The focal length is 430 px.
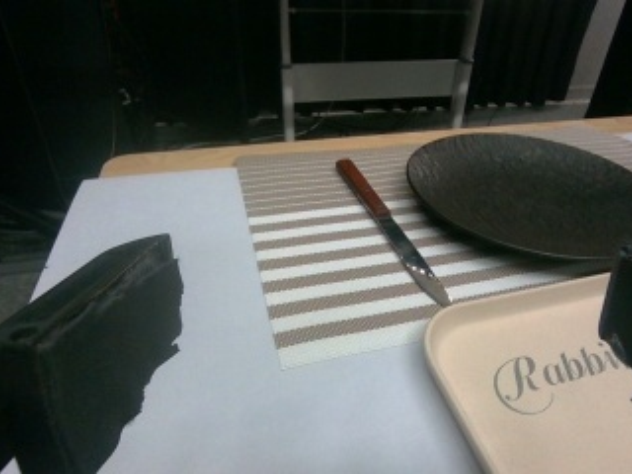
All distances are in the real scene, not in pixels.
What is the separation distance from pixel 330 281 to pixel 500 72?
2.433 meters

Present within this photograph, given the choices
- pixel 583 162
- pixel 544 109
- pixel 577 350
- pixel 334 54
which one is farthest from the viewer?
pixel 544 109

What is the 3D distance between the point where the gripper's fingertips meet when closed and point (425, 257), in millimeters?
197

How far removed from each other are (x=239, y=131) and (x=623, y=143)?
1.455m

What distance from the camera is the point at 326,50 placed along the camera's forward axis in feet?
6.165

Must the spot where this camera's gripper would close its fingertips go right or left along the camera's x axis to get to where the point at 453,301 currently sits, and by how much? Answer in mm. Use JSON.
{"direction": "right", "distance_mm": 68}

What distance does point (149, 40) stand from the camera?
1.769m

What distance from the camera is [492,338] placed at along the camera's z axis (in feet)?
0.773

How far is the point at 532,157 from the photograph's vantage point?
1.327 feet

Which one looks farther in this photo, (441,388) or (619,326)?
(441,388)

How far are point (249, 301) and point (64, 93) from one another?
1.285m

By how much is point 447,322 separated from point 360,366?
0.056m

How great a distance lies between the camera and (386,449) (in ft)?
0.622

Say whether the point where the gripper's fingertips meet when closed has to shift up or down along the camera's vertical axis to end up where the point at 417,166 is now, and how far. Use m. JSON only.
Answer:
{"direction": "up", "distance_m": 0.070}

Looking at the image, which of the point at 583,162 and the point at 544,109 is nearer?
the point at 583,162

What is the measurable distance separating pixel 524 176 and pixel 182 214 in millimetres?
302

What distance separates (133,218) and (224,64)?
1.401 metres

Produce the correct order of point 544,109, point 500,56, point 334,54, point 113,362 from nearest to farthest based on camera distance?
point 113,362 → point 334,54 → point 500,56 → point 544,109

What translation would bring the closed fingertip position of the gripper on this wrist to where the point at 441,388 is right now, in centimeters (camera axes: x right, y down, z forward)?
(4.2, 6.6, 9.1)

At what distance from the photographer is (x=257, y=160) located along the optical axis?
0.435 m

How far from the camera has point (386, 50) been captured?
1.955 m

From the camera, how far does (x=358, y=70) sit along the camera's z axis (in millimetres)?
1722

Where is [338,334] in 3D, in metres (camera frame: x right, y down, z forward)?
(0.013, 0.056, 0.245)

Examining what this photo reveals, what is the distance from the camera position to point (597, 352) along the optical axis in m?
0.226

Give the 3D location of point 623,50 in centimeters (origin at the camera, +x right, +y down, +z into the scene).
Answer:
(98.5, -60.0, 129.3)

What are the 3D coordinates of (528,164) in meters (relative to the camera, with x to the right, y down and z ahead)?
(0.204, -0.069, 0.396)

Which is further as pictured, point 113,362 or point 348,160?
point 348,160
